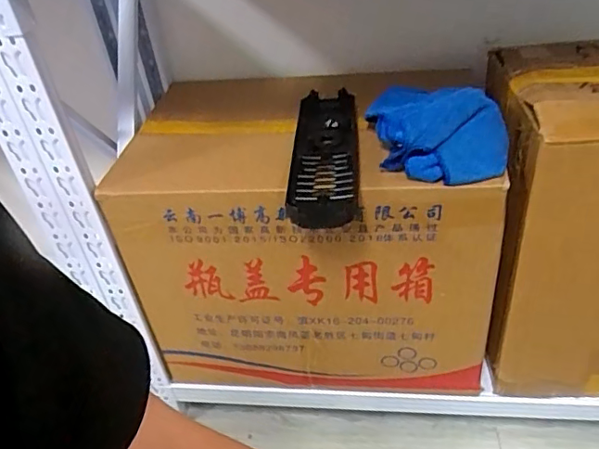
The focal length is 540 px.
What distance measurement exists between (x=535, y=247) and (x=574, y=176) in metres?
0.13

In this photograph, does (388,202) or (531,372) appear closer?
(388,202)

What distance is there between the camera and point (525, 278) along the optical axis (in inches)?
31.47

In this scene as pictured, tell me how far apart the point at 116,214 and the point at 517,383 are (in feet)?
2.43

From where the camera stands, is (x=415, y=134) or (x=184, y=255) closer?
(x=415, y=134)

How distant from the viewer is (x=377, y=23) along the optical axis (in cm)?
90.4

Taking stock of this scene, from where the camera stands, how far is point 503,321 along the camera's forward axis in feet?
2.87

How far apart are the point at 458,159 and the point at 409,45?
0.33 metres

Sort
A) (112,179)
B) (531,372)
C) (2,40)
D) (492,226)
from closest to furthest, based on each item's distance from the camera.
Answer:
(2,40), (492,226), (112,179), (531,372)

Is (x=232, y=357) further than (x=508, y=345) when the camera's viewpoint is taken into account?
Yes

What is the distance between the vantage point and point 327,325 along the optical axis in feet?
2.93

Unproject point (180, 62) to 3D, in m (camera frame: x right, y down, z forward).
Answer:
(-0.266, -0.361, 1.194)

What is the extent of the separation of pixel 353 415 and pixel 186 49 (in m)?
0.86

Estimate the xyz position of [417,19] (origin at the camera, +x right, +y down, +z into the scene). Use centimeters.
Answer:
(18.7, -32.3, 84.7)

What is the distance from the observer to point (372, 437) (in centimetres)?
108.2

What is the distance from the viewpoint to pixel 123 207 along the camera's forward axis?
796mm

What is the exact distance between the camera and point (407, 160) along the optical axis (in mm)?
706

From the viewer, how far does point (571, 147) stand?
2.108 ft

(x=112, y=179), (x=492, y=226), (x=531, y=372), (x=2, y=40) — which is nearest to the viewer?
(x=2, y=40)

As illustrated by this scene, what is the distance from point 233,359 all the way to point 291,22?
2.086ft

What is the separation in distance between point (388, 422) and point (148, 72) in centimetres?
87.3

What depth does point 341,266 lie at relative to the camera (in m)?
0.81

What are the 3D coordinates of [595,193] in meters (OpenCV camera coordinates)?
(0.373, -0.039, 0.674)
